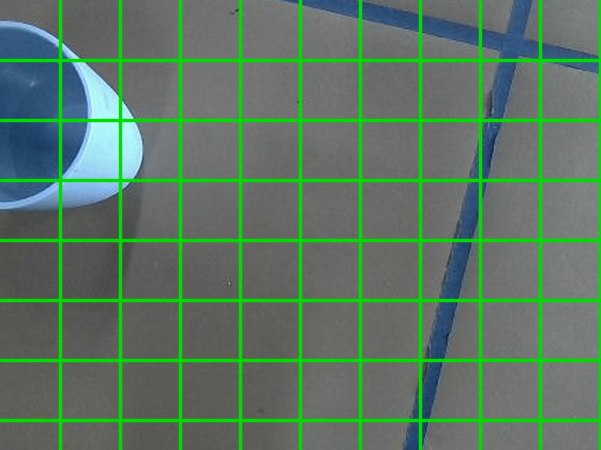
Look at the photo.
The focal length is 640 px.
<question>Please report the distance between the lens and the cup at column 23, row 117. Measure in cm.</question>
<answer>approx. 34.7 centimetres</answer>
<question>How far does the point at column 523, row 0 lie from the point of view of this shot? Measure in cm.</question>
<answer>approx. 35.9 centimetres</answer>
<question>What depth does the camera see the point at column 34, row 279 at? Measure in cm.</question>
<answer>approx. 37.4 centimetres</answer>
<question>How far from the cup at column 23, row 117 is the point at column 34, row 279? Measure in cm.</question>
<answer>approx. 9.2 centimetres</answer>
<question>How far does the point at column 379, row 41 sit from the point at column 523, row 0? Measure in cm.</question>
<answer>approx. 8.4 centimetres</answer>
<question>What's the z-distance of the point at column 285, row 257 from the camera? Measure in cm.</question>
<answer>approx. 36.4 centimetres</answer>
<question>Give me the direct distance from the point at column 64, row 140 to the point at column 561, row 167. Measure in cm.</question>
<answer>approx. 27.7 centimetres</answer>
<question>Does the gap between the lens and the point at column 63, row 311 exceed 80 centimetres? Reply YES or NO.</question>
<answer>NO</answer>
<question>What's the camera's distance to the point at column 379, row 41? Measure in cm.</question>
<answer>approx. 36.4 centimetres</answer>
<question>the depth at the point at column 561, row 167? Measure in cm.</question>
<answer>approx. 35.4 centimetres</answer>
